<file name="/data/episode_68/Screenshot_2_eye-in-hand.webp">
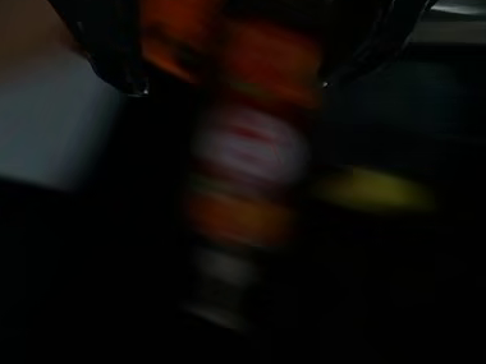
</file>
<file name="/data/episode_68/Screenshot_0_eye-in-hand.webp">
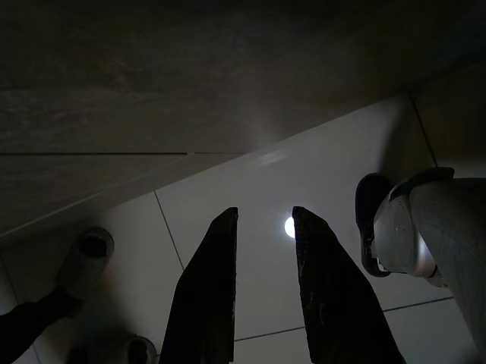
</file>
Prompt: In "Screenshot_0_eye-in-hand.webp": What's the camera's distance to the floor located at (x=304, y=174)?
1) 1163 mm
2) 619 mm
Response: 2

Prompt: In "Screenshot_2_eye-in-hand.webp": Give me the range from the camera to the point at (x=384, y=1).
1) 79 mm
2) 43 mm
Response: 1

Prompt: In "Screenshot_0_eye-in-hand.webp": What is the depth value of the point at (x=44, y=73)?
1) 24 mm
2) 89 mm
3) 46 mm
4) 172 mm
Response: 2

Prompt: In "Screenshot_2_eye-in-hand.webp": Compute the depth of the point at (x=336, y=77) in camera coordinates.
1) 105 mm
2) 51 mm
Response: 1

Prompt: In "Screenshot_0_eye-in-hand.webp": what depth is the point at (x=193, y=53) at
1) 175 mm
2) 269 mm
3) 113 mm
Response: 3

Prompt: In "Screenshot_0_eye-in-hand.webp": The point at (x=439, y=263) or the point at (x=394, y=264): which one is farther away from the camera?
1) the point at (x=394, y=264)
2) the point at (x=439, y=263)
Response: 1

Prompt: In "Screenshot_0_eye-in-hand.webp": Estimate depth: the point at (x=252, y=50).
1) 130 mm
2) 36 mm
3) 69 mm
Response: 1

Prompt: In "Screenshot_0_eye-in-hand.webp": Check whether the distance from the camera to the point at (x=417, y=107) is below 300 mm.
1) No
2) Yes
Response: 1

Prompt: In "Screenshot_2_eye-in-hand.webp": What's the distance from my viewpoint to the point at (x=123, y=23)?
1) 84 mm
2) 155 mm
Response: 1

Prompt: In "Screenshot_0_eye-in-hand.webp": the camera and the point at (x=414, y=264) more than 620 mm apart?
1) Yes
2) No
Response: 2

